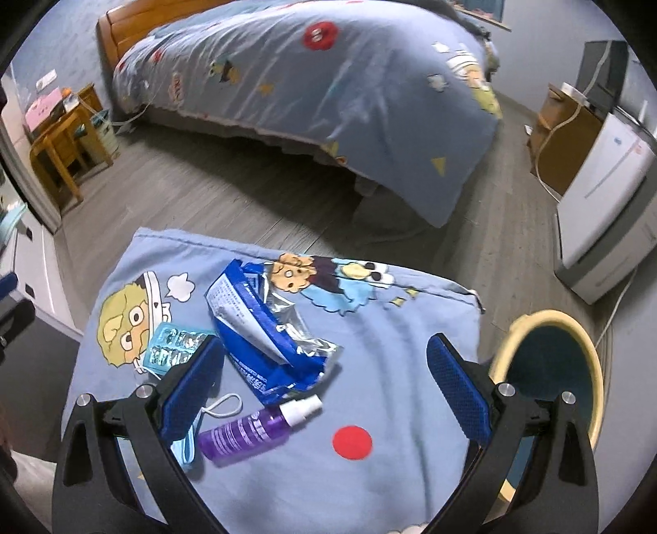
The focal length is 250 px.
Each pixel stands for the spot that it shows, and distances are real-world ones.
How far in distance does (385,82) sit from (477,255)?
50.5 cm

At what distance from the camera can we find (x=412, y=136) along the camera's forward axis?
1.175ft

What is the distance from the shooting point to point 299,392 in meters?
0.21

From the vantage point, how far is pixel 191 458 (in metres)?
0.16

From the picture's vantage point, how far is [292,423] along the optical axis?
19.6 cm

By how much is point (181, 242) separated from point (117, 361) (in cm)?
19.2

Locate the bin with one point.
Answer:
[550,370]

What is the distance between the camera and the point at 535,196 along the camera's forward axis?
78.8 cm

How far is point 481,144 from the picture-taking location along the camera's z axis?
0.30 m

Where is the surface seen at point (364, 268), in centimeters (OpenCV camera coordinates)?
(4.6, -0.1, 29.7)

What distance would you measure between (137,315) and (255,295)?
0.623 ft

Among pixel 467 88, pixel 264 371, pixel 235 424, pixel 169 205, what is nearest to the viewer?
pixel 235 424

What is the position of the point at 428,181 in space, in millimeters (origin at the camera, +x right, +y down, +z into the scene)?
(180, -152, 395)

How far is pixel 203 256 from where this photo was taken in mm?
307

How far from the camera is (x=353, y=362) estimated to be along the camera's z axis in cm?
24.4

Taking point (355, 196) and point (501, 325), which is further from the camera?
point (355, 196)

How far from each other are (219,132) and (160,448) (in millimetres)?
936
